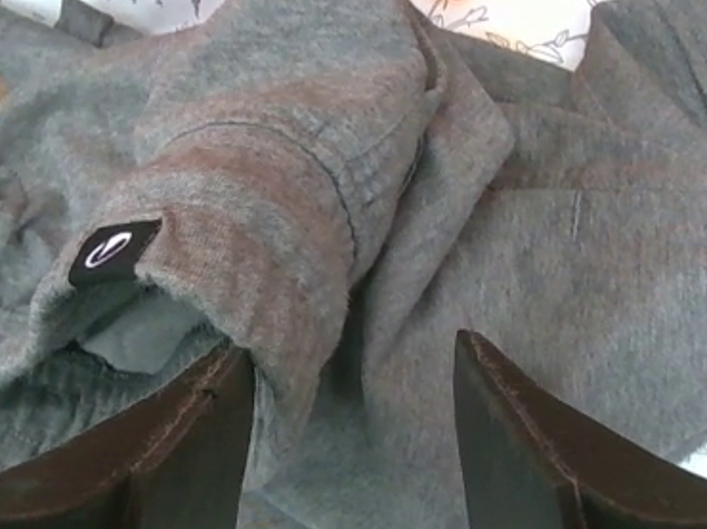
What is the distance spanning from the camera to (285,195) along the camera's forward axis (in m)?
0.154

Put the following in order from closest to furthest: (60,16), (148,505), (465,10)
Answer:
(148,505), (465,10), (60,16)

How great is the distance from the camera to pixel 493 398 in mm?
109

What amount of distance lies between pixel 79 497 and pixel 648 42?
0.209m

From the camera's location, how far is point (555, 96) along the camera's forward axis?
0.794ft

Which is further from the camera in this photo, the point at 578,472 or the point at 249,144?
the point at 249,144

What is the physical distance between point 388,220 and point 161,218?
0.058m

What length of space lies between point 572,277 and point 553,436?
11.9 centimetres

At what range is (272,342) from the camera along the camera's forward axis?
0.466ft

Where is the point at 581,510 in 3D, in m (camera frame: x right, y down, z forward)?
(0.021, 0.022, 0.067)

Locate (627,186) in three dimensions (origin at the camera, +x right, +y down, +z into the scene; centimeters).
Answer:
(7.6, -2.2, 20.6)

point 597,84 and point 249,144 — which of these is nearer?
point 249,144

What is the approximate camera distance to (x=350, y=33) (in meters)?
0.178

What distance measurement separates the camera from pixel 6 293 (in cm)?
24.8

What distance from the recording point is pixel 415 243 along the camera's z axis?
192 mm

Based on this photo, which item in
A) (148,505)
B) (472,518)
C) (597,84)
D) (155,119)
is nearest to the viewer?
(148,505)

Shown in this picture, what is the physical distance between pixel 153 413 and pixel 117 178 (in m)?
0.155

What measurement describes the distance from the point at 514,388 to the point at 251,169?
0.072 meters

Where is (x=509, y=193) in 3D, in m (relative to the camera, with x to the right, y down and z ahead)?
(0.046, -0.021, 0.220)

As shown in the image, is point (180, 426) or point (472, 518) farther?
point (472, 518)

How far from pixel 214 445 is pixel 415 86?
102 millimetres

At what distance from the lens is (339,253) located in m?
0.164

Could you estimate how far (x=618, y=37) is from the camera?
0.226 meters
